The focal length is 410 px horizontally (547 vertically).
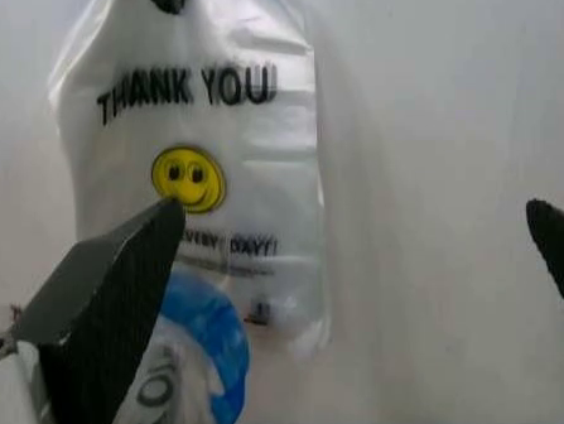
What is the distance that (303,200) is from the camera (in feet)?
1.467

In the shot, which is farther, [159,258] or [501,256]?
[501,256]

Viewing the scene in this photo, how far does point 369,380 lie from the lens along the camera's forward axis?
1.893ft

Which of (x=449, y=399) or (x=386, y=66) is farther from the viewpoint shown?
(x=449, y=399)

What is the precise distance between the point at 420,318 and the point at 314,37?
306mm

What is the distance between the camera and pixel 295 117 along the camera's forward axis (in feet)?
1.422

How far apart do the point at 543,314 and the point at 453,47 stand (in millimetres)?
293

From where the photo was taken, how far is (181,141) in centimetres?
49.8

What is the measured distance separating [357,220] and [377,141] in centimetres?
7.9

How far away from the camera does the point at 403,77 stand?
461 millimetres

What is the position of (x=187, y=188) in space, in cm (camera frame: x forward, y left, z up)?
(50.4, 11.4, 2.1)

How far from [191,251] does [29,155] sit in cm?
23.5

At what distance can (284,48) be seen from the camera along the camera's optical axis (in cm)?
43.2

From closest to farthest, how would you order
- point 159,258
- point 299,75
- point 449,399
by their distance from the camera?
point 159,258, point 299,75, point 449,399

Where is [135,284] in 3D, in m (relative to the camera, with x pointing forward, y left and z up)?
(0.096, 0.033, -0.012)

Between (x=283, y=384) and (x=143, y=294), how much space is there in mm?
528

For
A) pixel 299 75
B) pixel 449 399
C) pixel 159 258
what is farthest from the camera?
pixel 449 399

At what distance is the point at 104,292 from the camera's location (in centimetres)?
8.4

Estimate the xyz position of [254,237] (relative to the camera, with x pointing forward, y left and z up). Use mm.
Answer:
(477, 31, -22)

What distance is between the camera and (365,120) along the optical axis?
0.480m

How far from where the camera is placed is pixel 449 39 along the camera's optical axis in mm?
443

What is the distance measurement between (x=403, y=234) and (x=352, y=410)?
8.64 inches
